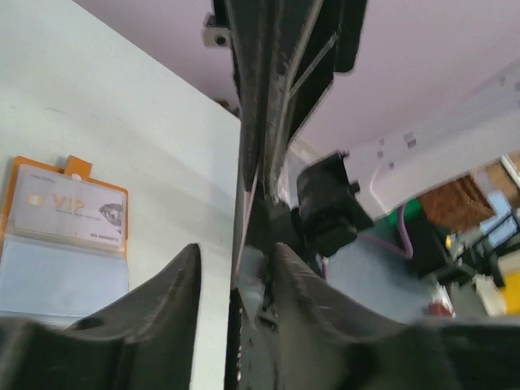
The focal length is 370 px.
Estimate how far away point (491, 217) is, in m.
0.726
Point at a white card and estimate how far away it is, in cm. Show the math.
Pixel: (63, 206)
Opposite edges: (15, 195), (125, 215)
Size in the image = sqrt((125 - 15)^2 + (215 - 195)^2) = 112 px
Actual size ≈ 9.2 cm
Distance from the camera = focal length * actual size / size in the image = 370 * 9.2 / 112 = 30.4 cm
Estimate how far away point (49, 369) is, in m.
0.039
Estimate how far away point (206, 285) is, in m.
0.382
